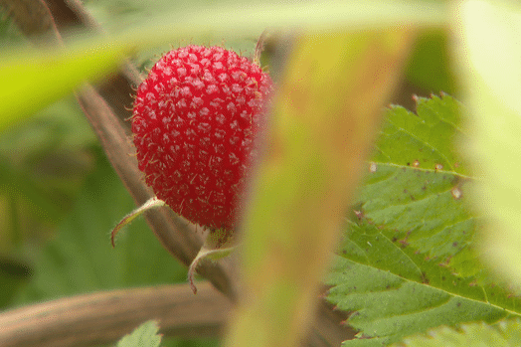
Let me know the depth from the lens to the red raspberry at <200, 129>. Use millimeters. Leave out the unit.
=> 112
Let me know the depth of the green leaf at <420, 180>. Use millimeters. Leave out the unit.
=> 115
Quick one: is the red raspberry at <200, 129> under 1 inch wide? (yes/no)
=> Yes
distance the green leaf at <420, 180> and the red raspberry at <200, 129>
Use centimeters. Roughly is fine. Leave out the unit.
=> 3
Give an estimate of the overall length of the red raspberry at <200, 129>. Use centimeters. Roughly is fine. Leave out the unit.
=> 2
